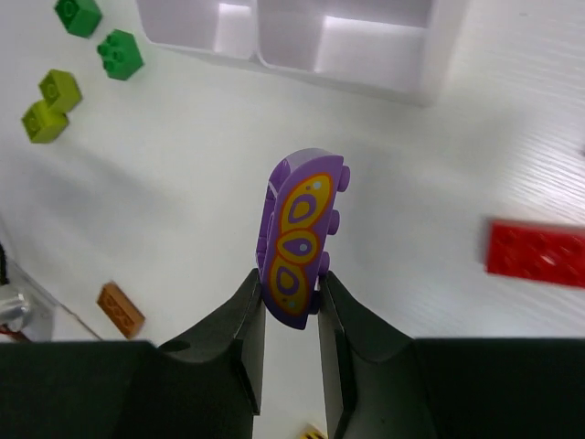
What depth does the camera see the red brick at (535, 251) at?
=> Close to 8.1 inches.
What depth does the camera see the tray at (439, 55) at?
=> Close to 8.8 inches.
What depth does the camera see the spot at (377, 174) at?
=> Close to 10.1 inches.
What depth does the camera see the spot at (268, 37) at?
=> Close to 8.0 inches.
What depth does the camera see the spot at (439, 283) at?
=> Close to 9.8 inches.
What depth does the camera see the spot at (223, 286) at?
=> Close to 13.4 inches.
